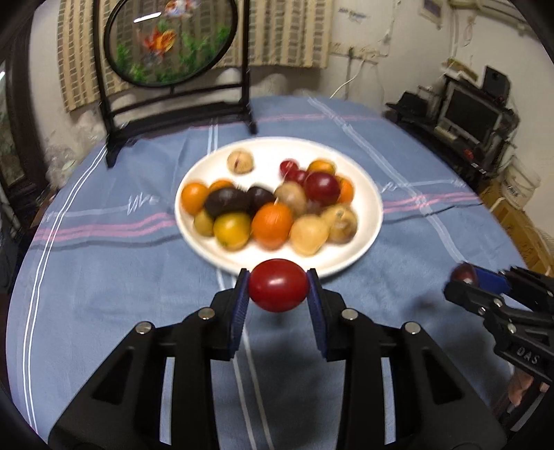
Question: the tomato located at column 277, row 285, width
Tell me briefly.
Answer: About 31 mm, judging by the image.

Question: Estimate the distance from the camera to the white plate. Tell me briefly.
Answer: Estimated at 338 mm.

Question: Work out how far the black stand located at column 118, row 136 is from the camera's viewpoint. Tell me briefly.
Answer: Around 375 mm.

